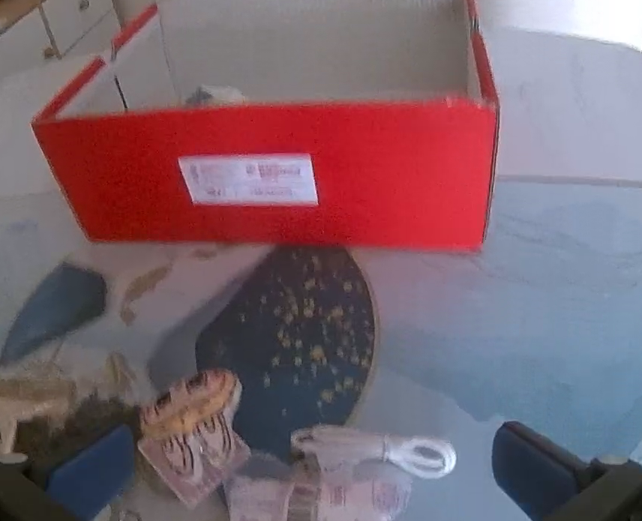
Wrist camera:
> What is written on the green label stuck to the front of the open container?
The label is white, not green, and its print is too blurry to read.
> Need depth of point (391,197) from the camera. Measure in cm. A rough figure will do. Leave out the unit.
32
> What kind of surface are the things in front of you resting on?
A smooth surface with a blue-and-white pattern
> Camera distance of the red box at pixel (268,178), in cm? A rough figure will do. Leave out the unit.
32
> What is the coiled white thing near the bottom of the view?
It looks like a bundled white cable.
> quick check: point (434,339) or point (402,501) closer to cam?
point (402,501)
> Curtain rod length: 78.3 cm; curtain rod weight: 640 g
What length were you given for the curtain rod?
78.3 cm
> What's the range from the camera to the spot at pixel (628,309), in cm? A rough figure will do. Leave out the unit.
29
